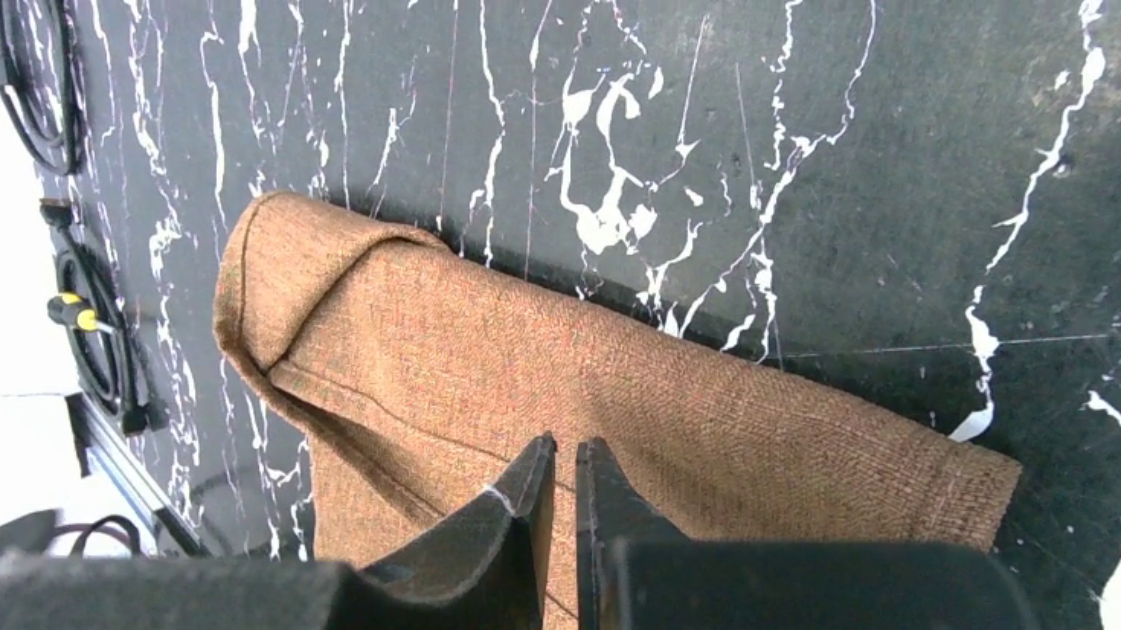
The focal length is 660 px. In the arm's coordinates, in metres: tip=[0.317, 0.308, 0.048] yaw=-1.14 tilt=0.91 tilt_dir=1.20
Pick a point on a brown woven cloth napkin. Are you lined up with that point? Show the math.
Brown woven cloth napkin: at (421, 359)
Where the gripper would land if it went straight down: (647, 415)
Gap right in the image ≈ -0.071 m
Gap up in the image ≈ 0.007 m
Image right, in the arm's axes = (cos(yaw), sin(yaw)) = (cos(-1.14), sin(-1.14)) = (0.418, -0.909)
Image up, in the arm's axes = (-sin(yaw), cos(yaw)) = (0.909, 0.418)
Move = gap right × image right + gap up × image up = -0.071 × (0.418, -0.909) + 0.007 × (0.909, 0.418) = (-0.023, 0.067) m
New position = tip + move = (0.317, 0.308) + (-0.023, 0.067) = (0.294, 0.375) m
Distance to move = √((-0.023)² + 0.067²) = 0.071 m
Lined up (within 0.02 m)? 0.071 ≥ 0.02, so no
